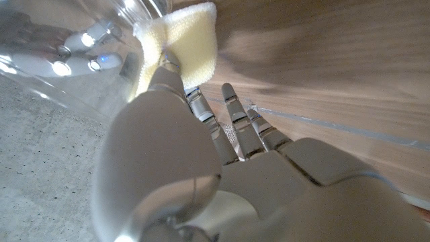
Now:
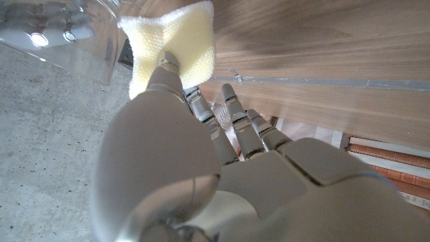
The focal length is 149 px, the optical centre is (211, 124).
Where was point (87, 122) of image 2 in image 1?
[85, 126]
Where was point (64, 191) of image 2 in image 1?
[48, 198]
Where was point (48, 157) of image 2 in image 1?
[38, 159]
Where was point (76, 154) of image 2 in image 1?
[69, 159]
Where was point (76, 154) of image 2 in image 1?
[68, 159]
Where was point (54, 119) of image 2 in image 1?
[52, 120]
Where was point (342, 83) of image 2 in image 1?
[377, 135]
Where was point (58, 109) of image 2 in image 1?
[58, 110]
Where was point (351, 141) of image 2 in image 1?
hidden
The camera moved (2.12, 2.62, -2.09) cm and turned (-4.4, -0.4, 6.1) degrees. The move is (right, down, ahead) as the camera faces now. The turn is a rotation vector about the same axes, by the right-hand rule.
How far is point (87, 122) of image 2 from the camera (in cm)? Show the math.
Match in image 1: (85, 126)
Lens distortion: small
Corrected for the turn = (85, 126) rotated by (4.4, 0.4, -6.1) degrees = (87, 128)
Parallax in y = 128 - 122 = 6 px, too small to triangulate
Estimated depth: about 67.6 cm
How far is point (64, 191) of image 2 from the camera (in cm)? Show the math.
Match in image 1: (48, 198)
Lens distortion: small, but non-square pixels can throw off triangulation
Estimated depth: about 67.3 cm
